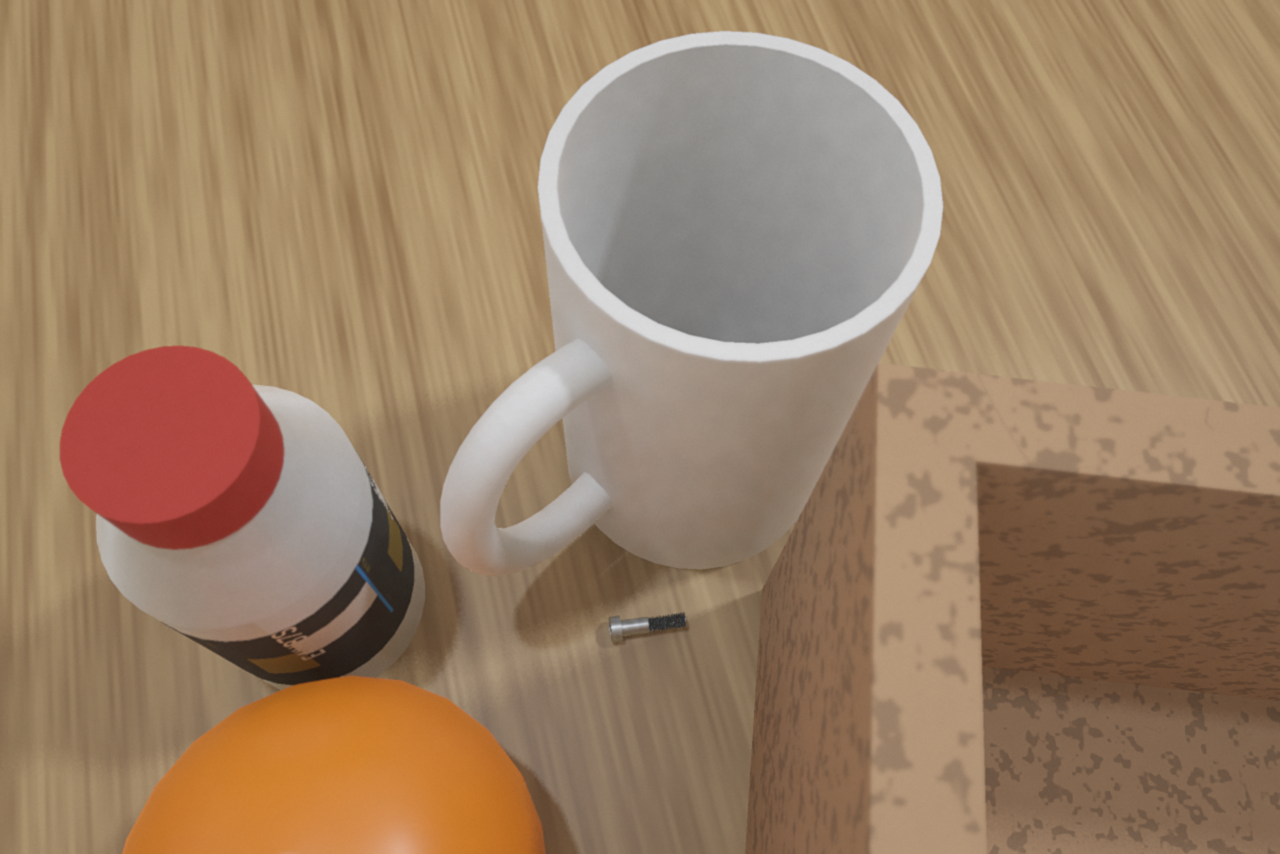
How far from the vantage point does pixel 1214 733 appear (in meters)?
0.236

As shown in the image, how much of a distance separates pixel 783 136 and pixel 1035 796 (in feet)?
0.515

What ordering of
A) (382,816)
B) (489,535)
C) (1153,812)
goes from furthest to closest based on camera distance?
(1153,812) > (489,535) > (382,816)

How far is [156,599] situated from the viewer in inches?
6.71

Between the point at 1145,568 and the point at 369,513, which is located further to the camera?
the point at 369,513

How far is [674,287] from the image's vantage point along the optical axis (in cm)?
24.9

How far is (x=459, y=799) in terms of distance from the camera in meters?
0.171

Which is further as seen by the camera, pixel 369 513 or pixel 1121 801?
pixel 1121 801

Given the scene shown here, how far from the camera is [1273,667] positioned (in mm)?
212

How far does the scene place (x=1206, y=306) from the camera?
288 mm

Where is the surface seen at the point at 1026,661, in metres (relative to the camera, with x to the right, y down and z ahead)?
(0.089, 0.054, 0.232)

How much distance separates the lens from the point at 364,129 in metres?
0.306

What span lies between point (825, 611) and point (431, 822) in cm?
7.3

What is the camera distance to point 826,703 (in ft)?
0.493

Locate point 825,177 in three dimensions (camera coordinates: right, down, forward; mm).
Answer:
(36, -49, 198)

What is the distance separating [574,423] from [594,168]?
0.054 m

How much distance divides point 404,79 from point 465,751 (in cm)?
21.8

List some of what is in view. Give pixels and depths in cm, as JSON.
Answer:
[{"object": "bolt", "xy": [644, 625], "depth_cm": 24.1}]
